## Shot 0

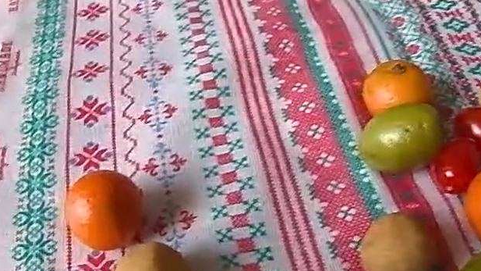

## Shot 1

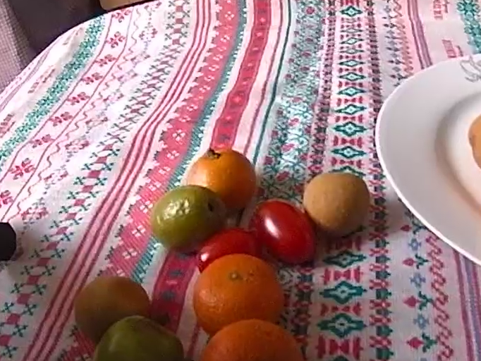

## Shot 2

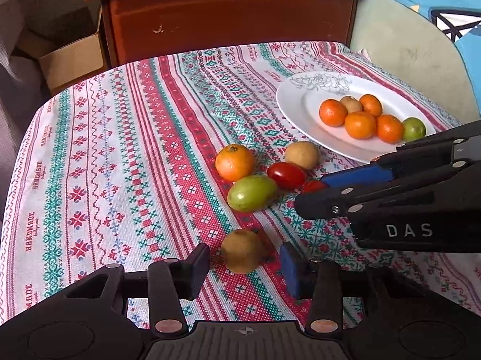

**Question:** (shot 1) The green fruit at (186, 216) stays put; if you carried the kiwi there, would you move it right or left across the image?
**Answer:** Left

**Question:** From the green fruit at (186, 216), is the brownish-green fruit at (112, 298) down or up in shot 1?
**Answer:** Down

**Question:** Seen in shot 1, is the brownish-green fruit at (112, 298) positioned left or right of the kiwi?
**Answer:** Left

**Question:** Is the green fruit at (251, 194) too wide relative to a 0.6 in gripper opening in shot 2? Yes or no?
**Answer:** Yes

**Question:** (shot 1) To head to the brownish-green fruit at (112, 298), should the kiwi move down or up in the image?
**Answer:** Down

